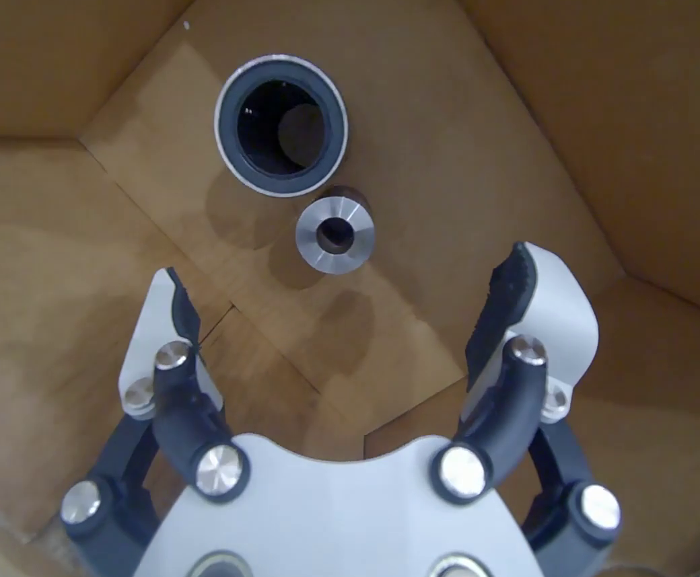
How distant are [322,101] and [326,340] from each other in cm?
15.8

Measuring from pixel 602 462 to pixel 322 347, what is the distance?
0.163m

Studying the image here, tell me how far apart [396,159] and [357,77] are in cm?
4.9

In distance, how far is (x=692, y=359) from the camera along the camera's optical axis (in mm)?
138

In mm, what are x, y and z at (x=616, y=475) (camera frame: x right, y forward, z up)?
(111, 131, -79)

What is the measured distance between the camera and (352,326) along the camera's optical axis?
0.222 metres

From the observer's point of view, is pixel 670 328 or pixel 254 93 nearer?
pixel 254 93

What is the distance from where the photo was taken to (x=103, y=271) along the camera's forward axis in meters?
0.152

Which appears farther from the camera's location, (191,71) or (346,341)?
(346,341)

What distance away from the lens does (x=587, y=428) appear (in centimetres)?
15.3

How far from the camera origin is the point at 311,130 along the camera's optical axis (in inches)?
6.81

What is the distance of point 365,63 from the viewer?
15.8 centimetres

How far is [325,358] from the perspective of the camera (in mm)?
233

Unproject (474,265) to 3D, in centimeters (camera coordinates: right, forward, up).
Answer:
(7.7, 20.1, 1.4)

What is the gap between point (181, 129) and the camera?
0.575ft

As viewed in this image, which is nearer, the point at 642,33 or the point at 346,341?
the point at 642,33

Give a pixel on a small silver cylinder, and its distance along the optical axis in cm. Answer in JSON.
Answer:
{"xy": [334, 233], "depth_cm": 15.5}

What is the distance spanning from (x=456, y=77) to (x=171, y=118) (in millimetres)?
163
